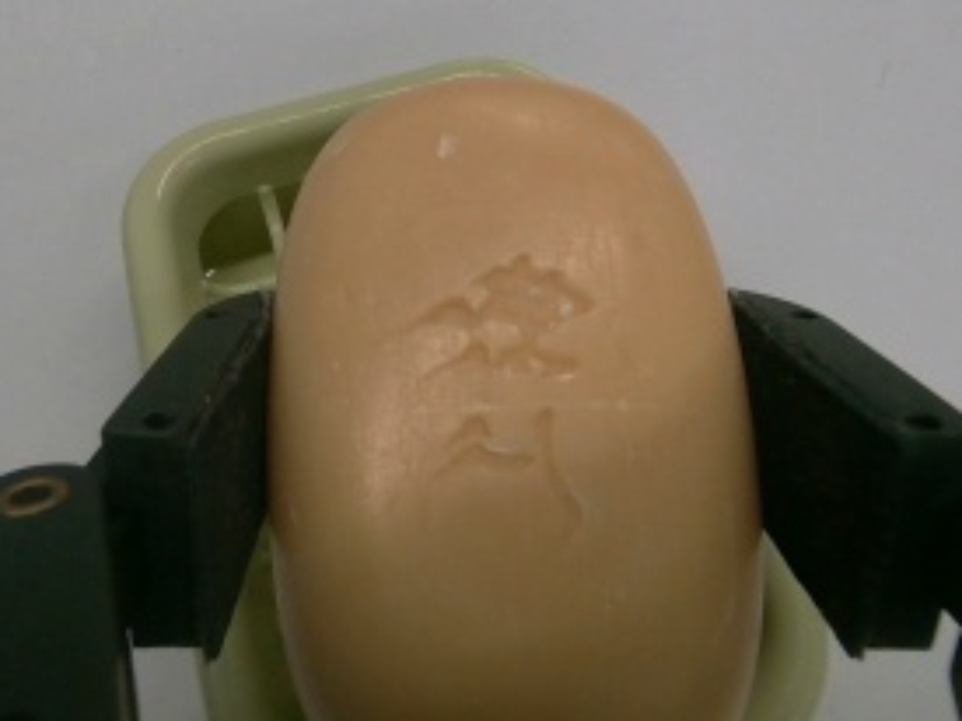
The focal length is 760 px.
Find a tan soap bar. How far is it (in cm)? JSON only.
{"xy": [515, 505], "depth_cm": 7.2}
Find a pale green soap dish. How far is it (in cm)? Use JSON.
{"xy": [215, 187], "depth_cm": 14.0}
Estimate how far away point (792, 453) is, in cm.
8.0
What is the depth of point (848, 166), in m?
0.171
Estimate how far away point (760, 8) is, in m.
0.190
